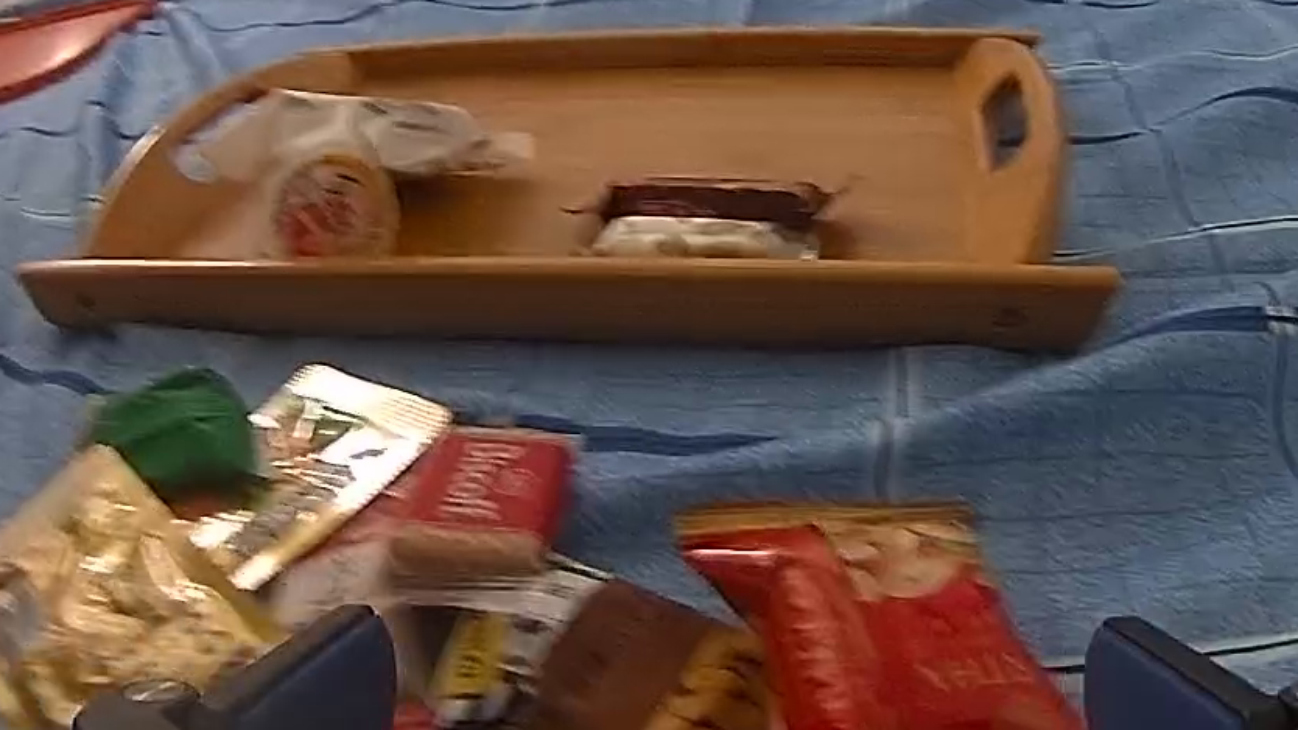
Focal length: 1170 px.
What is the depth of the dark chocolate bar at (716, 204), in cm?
38.1
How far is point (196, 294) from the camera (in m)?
0.35
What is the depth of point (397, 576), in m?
0.22
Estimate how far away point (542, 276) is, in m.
0.33
